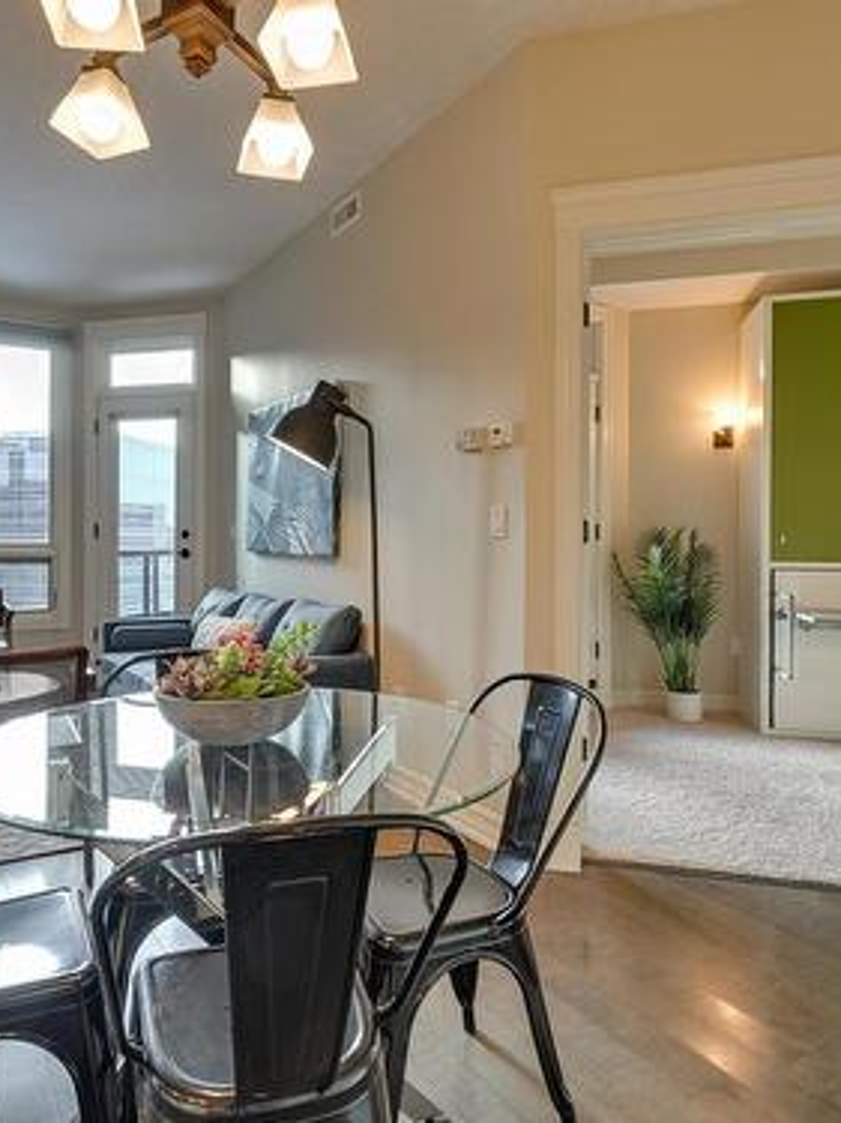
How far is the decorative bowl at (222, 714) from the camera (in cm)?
163.0
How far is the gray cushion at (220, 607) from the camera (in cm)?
479.3
